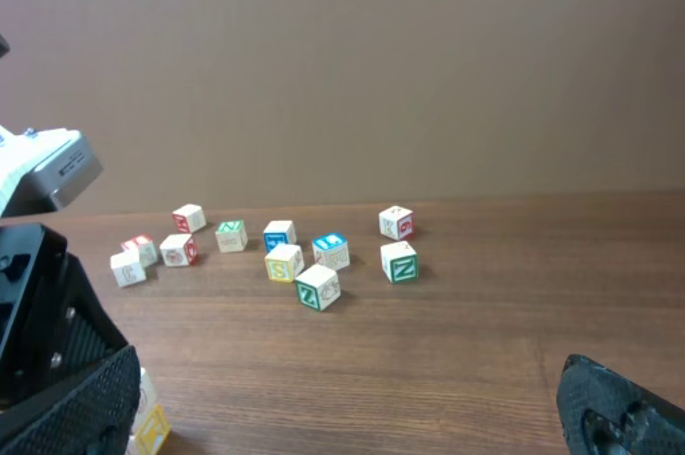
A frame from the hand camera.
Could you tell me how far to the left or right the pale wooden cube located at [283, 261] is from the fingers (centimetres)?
That's 7.3 centimetres left.
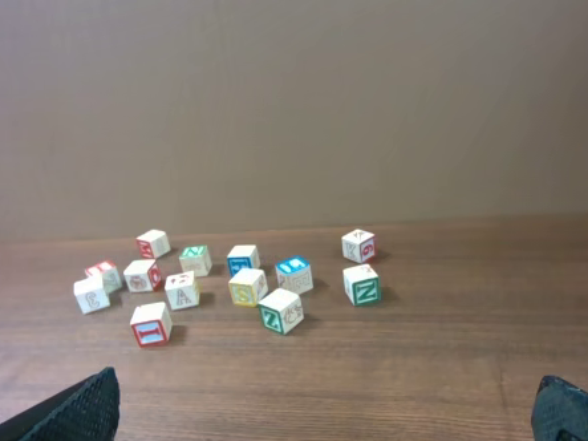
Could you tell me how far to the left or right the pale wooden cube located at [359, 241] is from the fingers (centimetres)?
That's 3.6 centimetres right.
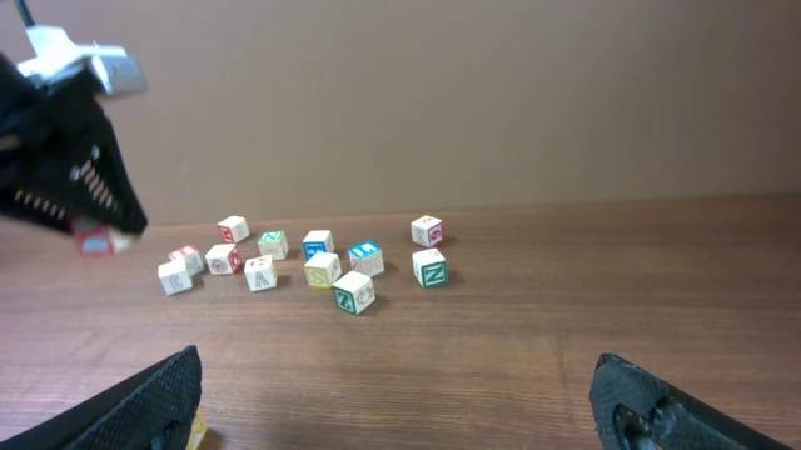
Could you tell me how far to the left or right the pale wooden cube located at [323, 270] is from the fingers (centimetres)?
That's 8.5 centimetres left.
